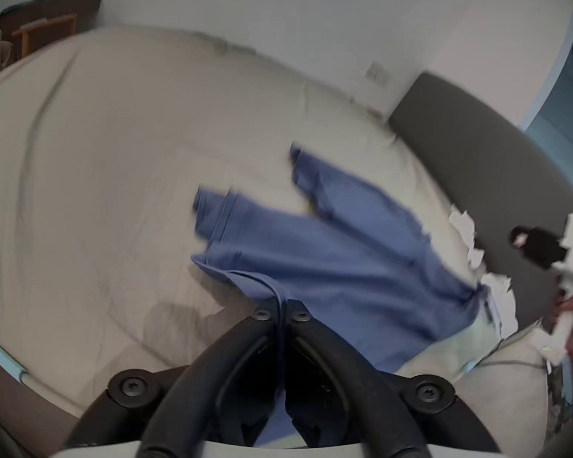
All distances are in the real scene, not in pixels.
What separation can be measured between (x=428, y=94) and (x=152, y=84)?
4.696ft

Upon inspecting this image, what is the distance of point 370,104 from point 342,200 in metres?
1.34

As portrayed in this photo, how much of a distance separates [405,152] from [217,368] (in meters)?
1.08

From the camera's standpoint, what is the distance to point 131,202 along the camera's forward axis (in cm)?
18.1

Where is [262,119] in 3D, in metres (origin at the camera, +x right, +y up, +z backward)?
(-0.050, 0.224, -0.395)

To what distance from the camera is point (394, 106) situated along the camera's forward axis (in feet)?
4.04

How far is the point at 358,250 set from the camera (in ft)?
0.87

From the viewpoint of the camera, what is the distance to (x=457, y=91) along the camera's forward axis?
0.74 metres

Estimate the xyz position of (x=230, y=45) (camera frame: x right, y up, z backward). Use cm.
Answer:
(-28.4, 90.6, -76.1)

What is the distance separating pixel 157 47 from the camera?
43.0 centimetres

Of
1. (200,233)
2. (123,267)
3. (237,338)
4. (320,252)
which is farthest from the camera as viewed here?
(320,252)

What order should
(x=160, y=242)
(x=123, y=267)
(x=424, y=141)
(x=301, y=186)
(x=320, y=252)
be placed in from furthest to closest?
(x=424, y=141) → (x=301, y=186) → (x=320, y=252) → (x=160, y=242) → (x=123, y=267)

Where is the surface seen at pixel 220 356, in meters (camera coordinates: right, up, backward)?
(-0.022, -0.044, -0.063)

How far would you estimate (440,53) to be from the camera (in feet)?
2.78

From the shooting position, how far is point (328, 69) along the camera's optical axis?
106.1cm

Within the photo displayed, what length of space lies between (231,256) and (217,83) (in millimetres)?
452

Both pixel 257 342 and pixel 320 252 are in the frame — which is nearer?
pixel 257 342

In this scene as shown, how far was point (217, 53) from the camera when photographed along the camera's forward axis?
23.03 inches

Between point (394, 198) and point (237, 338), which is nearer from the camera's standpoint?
point (237, 338)

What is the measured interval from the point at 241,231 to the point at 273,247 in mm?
37

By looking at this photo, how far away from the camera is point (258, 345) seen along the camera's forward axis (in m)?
0.07

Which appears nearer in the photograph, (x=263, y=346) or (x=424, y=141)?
(x=263, y=346)

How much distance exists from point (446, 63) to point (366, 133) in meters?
1.04
